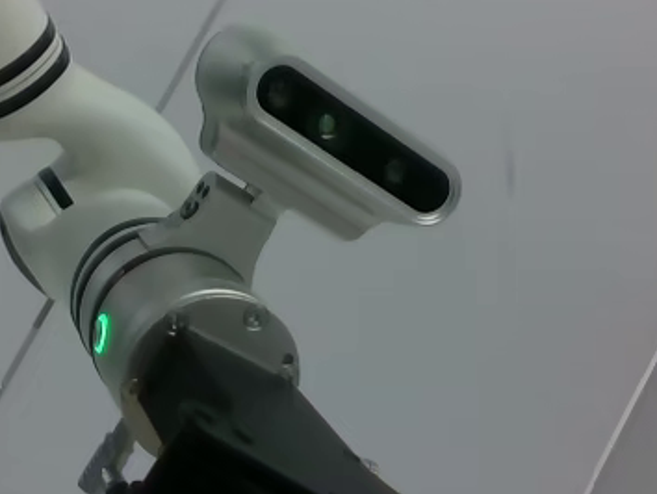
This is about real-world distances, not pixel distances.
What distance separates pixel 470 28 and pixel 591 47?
9.4 centimetres

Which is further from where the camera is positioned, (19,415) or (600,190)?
(600,190)

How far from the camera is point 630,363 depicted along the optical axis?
84.8 cm

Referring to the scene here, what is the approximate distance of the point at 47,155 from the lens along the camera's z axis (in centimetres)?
69.8

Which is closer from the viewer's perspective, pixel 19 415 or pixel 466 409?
pixel 19 415

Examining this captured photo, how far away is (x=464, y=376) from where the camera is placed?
31.80 inches

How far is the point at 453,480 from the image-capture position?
31.93 inches

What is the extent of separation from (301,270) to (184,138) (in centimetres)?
12.0

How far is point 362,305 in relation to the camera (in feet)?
2.552

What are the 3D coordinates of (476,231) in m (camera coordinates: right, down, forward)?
(0.104, -0.011, 0.800)

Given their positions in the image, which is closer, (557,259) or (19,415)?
(19,415)

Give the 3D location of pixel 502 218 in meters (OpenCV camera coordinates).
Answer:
(0.122, -0.020, 0.806)

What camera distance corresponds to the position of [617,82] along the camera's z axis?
32.47 inches

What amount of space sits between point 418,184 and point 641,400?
53.2cm

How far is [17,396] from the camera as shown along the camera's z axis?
2.317 ft

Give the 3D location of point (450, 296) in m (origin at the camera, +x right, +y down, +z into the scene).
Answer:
(0.085, 0.035, 0.799)

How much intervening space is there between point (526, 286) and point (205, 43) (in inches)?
11.35

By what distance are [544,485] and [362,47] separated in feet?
1.127

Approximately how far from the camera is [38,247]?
44.8 cm

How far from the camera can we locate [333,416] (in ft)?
2.553

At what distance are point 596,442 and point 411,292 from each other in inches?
7.34
